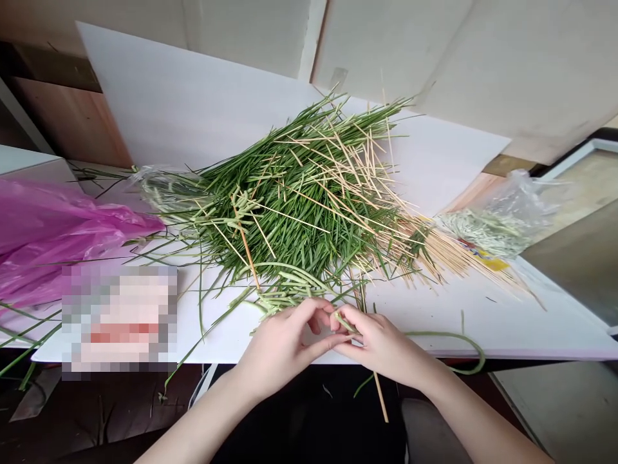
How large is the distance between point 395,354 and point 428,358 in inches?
1.57

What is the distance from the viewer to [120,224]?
1.257 ft

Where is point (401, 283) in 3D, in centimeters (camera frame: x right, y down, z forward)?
(20.4, 15.1, 44.4)

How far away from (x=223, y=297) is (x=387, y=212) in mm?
424

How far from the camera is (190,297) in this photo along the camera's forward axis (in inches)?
12.65

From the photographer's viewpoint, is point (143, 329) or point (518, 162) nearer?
point (143, 329)

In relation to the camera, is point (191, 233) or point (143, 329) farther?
point (191, 233)

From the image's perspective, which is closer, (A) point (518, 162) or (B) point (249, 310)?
(B) point (249, 310)

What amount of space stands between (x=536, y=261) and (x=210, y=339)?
0.976 meters

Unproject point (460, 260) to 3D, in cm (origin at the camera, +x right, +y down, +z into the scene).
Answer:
(42.6, 10.6, 56.4)

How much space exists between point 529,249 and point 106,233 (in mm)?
1113

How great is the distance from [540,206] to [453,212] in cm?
28.9

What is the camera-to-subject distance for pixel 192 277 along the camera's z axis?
35.0cm

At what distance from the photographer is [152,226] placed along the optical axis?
0.445m

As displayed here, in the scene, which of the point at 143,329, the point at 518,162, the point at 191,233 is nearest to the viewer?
the point at 143,329

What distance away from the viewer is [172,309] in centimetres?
33.2

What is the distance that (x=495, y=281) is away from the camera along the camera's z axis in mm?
513

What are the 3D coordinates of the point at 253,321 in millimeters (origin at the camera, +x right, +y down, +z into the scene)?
(-84, 179, 306)

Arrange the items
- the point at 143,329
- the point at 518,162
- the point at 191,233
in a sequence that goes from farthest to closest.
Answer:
the point at 518,162, the point at 191,233, the point at 143,329

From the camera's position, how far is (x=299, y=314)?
21.9 centimetres

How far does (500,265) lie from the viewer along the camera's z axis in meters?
0.553

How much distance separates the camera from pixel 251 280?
1.192 feet

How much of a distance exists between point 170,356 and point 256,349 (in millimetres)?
138
